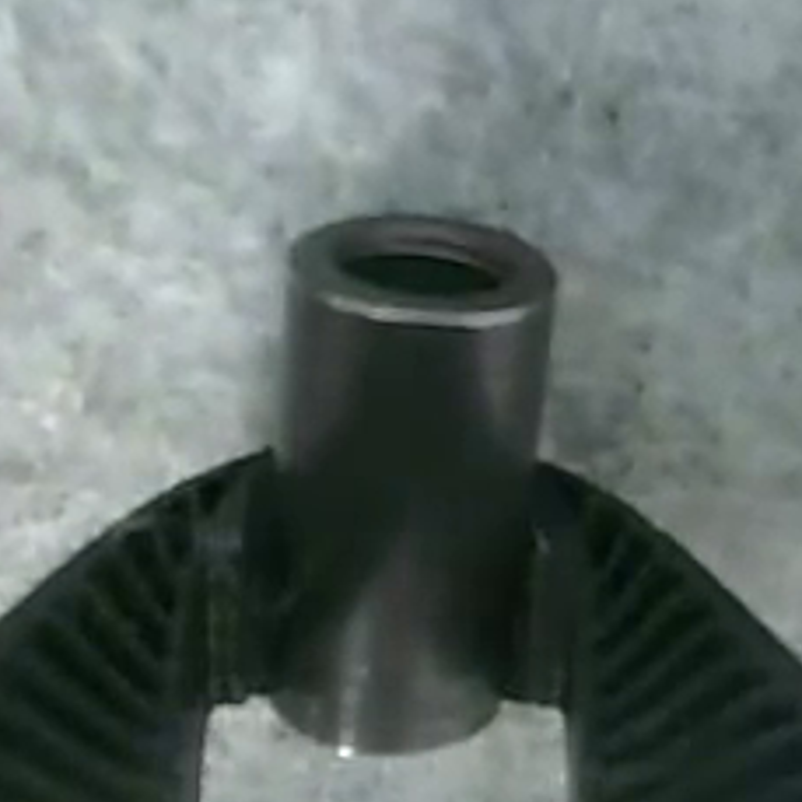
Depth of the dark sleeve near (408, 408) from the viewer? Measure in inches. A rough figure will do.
Roughly 4 in.

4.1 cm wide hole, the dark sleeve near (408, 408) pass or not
Yes

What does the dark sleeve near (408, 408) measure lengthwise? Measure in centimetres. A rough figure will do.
Maybe 4 cm.

